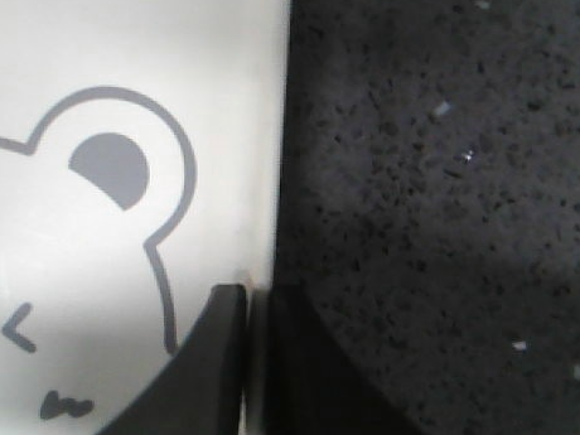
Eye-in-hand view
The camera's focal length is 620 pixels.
### How far away from the viewer does the surface at column 222, row 11 sit? I need it in m. Digits only.
0.131

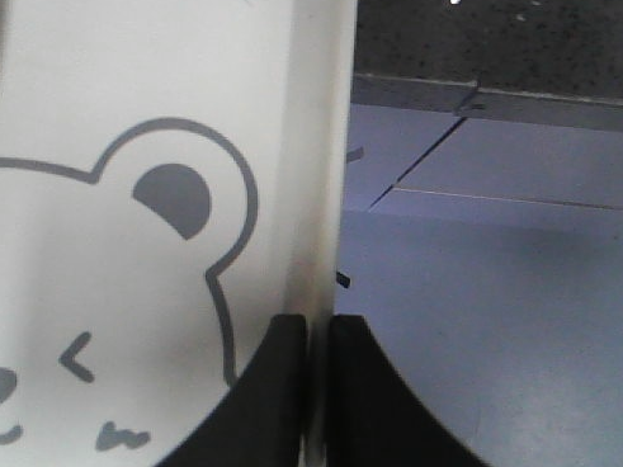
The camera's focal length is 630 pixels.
### How far away from the viewer does the surface at column 157, row 300 sit? I need it in m. Digits only.
0.137

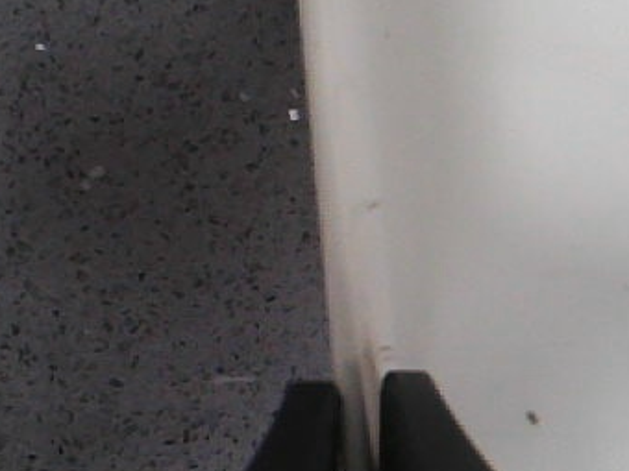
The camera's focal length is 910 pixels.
### How far away from the viewer does the surface at column 419, row 359 sit? I need it in m. Digits only.
0.143

